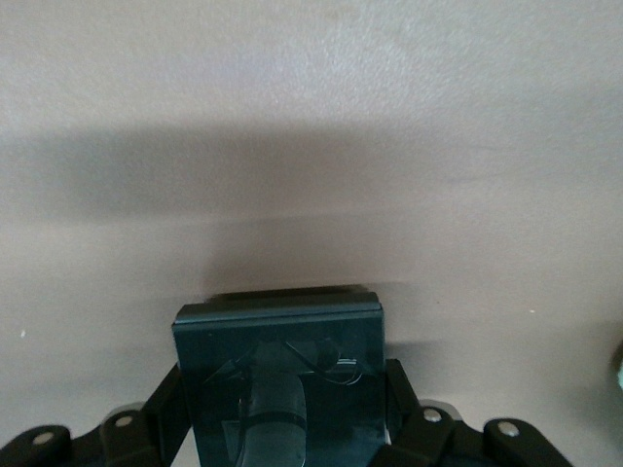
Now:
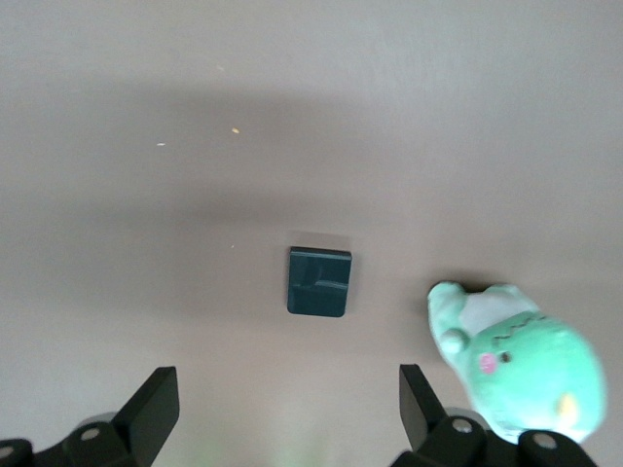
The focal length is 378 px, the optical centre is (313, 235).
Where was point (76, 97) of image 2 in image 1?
out of view
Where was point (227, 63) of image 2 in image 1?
out of view
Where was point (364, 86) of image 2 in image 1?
out of view
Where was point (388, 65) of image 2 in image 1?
out of view
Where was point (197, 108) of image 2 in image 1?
out of view
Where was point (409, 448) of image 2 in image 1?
on the gripper
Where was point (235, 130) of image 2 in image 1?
out of view
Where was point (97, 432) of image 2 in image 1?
on the gripper
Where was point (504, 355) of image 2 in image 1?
out of view
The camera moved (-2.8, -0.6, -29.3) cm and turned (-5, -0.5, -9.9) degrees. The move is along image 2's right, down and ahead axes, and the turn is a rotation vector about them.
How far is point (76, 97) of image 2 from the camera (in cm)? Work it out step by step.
Same point in image 1: out of view, so can't triangulate
Depth: about 38.8 cm
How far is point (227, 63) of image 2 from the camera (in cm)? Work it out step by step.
Same point in image 1: out of view, so can't triangulate
Depth: about 36.9 cm
